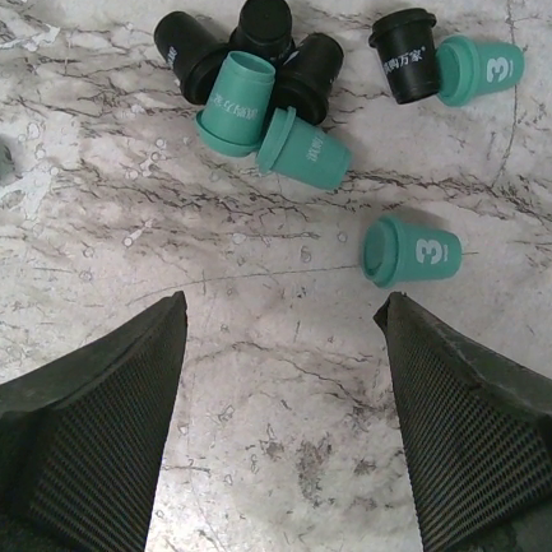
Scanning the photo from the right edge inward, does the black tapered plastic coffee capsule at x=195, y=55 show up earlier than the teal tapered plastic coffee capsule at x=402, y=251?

no

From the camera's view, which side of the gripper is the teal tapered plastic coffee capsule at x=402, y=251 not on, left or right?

left

